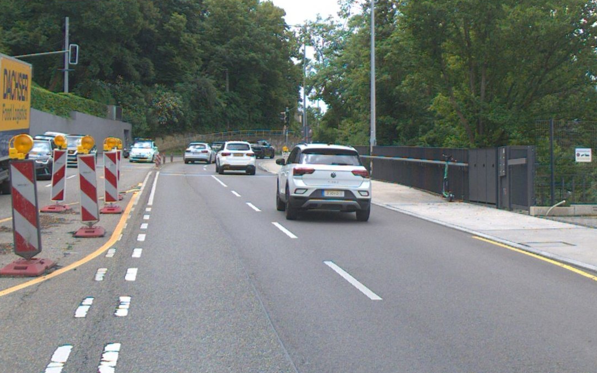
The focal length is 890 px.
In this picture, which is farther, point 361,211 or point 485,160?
point 485,160

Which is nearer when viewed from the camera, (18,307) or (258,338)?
(258,338)

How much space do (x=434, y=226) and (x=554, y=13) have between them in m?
9.46

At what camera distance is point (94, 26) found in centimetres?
7839

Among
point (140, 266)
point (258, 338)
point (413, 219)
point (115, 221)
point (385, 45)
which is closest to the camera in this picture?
point (258, 338)

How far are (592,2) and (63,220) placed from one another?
14.8 m

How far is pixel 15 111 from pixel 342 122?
37912 mm

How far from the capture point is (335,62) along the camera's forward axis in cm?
6354

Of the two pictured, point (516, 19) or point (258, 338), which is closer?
point (258, 338)

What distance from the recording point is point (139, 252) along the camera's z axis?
12.5 metres

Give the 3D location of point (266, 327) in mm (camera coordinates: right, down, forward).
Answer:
(-267, 1129, 7555)

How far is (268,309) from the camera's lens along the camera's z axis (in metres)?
8.34

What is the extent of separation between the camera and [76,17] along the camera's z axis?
3140 inches

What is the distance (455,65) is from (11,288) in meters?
22.6

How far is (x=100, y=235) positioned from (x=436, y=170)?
50.7ft

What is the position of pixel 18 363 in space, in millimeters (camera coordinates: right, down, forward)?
(-1952, 1175, 6358)

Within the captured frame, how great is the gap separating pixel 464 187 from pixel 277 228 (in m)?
10.1

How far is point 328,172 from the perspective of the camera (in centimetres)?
1761

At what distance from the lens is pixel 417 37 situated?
86.0ft

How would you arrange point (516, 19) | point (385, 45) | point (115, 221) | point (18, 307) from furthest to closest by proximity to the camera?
1. point (385, 45)
2. point (516, 19)
3. point (115, 221)
4. point (18, 307)

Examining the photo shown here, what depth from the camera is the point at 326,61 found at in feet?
207

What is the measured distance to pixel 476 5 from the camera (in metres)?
24.6

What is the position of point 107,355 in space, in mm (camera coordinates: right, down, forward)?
(-1375, 1166, 6557)
